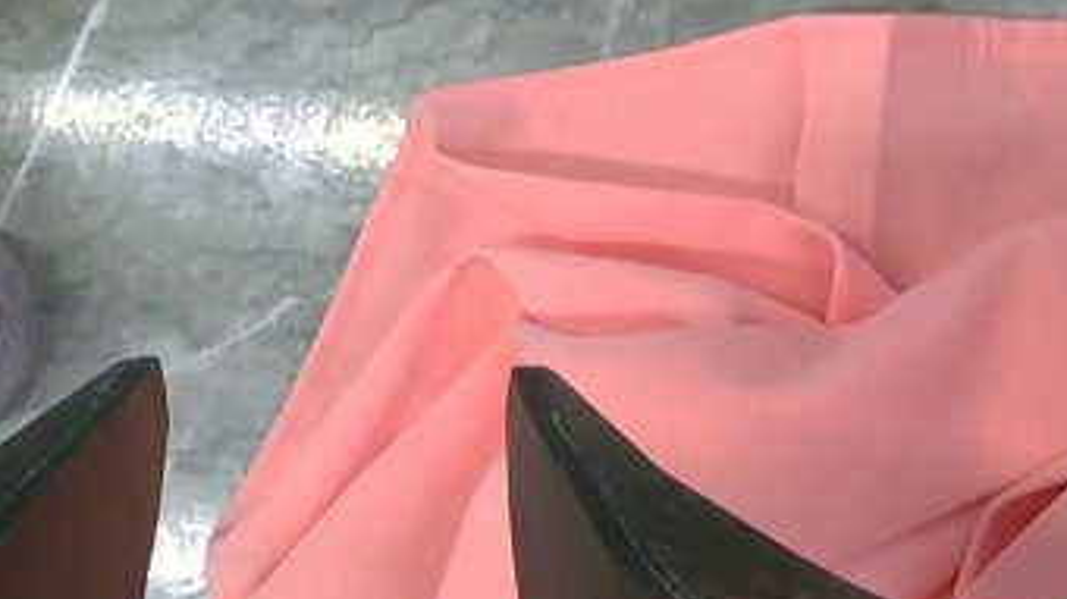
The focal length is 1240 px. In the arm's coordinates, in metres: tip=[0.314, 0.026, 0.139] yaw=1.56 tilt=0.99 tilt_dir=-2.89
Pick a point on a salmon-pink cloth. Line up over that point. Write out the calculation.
Salmon-pink cloth: pixel (971, 305)
Going straight down, the gripper lands at: (571, 361)
Error right in the image ≈ 0.078 m
Error up in the image ≈ 0.012 m
Image right, in the arm's axes = (cos(yaw), sin(yaw)) = (cos(1.56), sin(1.56)) = (0.011, 1.000)
Image up, in the arm's axes = (-sin(yaw), cos(yaw)) = (-1.000, 0.011)
Move = error right × image right + error up × image up = 0.078 × (0.011, 1.000) + 0.012 × (-1.000, 0.011) = (-0.011, 0.078) m
Goal = tip + move = (0.314, 0.026) + (-0.011, 0.078) = (0.303, 0.104) m
Length of the move = √((-0.011)² + 0.078²) = 0.079 m
Lined up to begin with (within 0.02 m)? 0.079 ≥ 0.02, so no
